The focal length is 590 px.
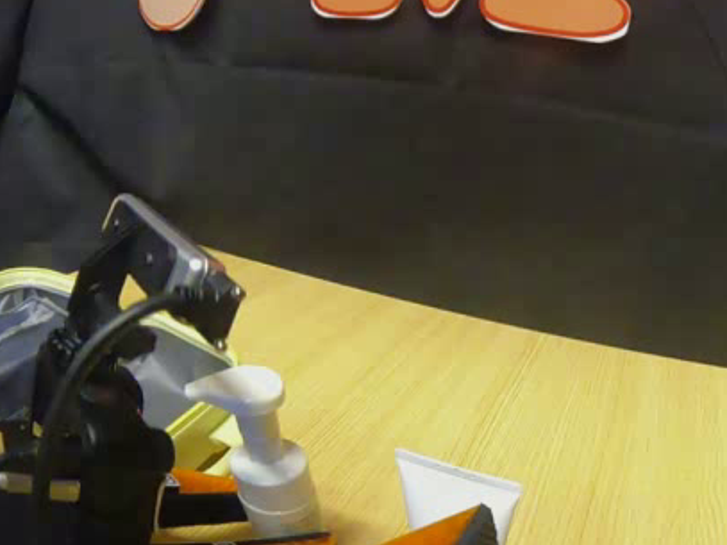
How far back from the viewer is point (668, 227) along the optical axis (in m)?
0.53

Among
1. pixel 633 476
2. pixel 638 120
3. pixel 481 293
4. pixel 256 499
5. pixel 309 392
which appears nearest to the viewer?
pixel 256 499

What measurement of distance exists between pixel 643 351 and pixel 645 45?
39.8cm

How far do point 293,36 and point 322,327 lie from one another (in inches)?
16.19

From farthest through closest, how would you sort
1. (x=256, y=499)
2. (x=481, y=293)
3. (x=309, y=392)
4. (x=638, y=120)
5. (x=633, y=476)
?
(x=481, y=293), (x=309, y=392), (x=638, y=120), (x=633, y=476), (x=256, y=499)

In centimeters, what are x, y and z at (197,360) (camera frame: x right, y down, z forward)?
(-17.0, 9.1, 54.2)

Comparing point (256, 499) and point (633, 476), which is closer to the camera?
point (256, 499)

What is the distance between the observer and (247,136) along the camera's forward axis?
79.0cm

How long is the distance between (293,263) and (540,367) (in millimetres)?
402

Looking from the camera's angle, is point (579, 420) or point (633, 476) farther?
point (579, 420)

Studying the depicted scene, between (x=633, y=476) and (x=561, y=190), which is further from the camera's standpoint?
(x=561, y=190)

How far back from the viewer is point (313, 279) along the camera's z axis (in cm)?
83.7

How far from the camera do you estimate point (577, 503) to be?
15.82 inches

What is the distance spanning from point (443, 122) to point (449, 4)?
0.496 ft

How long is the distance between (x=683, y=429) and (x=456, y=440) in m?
0.22

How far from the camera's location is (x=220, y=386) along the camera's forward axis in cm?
29.2

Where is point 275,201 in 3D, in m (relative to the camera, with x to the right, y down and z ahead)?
(-0.130, -0.110, 0.809)

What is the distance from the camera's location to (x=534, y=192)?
59.7 cm

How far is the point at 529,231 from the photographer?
0.62 meters

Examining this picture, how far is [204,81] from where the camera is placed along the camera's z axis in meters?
0.80

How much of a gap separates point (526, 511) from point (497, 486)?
195mm

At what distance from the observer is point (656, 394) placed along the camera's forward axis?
53.4 cm

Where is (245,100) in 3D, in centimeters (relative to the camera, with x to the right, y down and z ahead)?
(-18.5, -25.9, 76.9)
